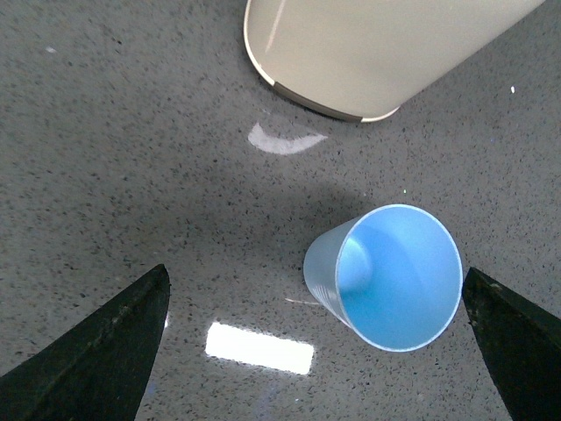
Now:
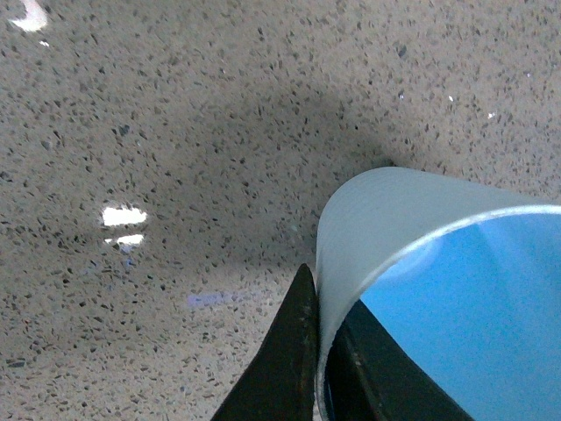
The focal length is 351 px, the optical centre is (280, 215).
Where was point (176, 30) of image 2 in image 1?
[448, 182]
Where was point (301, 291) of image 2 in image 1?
on the gripper
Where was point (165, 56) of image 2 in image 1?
[443, 192]
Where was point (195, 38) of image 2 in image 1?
[454, 186]
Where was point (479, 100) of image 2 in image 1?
out of view
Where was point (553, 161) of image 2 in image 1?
out of view
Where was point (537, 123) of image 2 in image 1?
out of view
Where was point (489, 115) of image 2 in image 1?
out of view
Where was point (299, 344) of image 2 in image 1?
on the gripper
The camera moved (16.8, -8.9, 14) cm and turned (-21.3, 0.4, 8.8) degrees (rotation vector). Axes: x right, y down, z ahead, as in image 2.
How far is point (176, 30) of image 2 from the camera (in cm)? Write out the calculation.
Match in image 1: (448, 182)
Lens distortion: small
With the camera's turn undone = (448, 182) rotated by (21.3, -0.4, -8.8) degrees = (448, 9)
Parallax in x = 448 - 176 = 272 px
Pixels from centre = 448 - 280 = 168 px
Depth = (focal length · move right - pixels from centre · move ahead) / parallax = (351 · 16.8 - 168 · 14) / 272 = (5896.8 - 2352) / 272 = 3544.8 / 272 = 13.0 cm
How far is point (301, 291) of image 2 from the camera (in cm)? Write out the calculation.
Match in image 1: it moves with the camera, so can't triangulate
Depth by eye ≈ 8.4 cm
